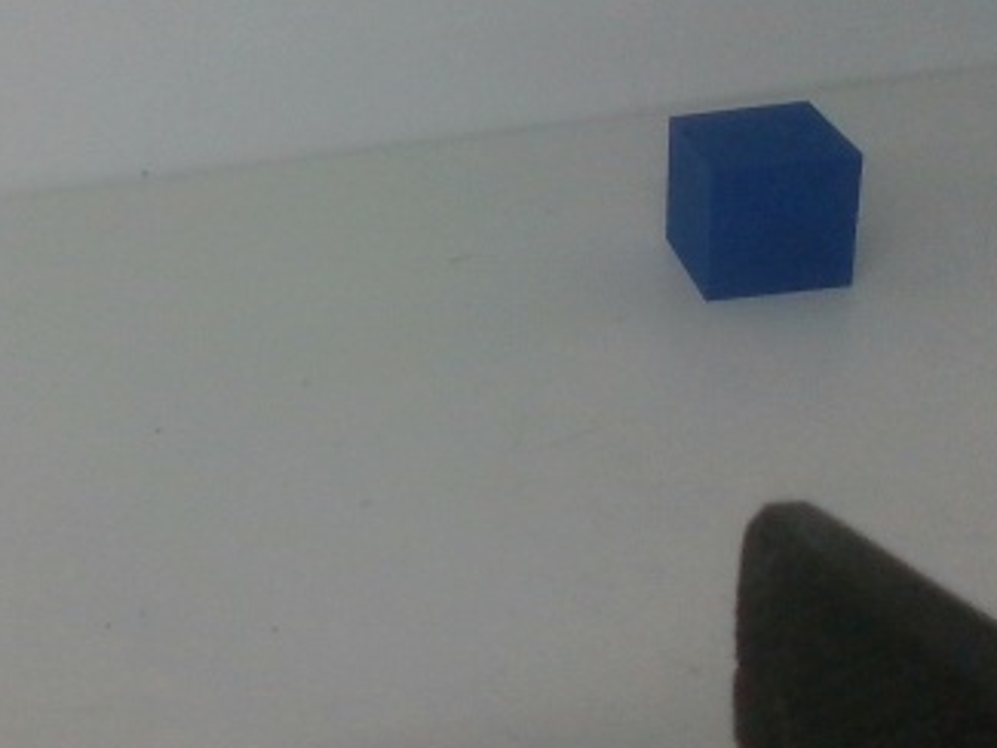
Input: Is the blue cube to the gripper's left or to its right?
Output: right
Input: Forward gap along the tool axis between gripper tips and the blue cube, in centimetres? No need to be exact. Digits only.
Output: 35
